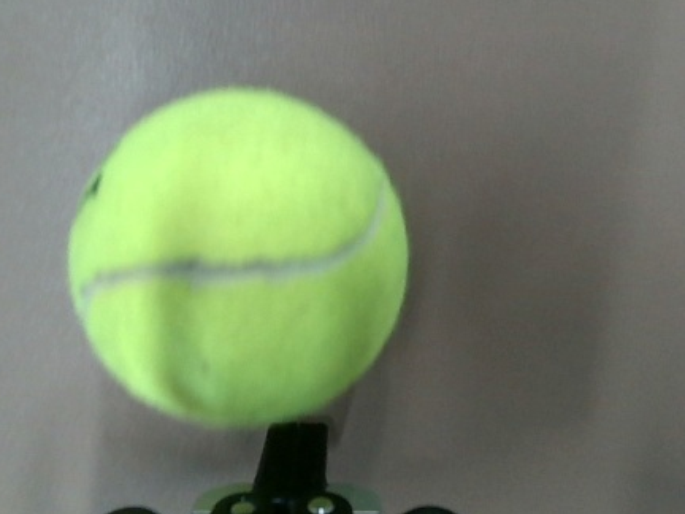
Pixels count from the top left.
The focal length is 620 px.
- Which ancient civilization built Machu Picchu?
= The Inca
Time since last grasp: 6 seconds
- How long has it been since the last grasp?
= 6 seconds
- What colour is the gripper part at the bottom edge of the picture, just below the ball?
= Mostly black
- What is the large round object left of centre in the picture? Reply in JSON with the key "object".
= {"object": "tennis ball"}
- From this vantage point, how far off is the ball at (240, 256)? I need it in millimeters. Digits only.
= 97
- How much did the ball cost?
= I can't tell the ball's price from a photo.
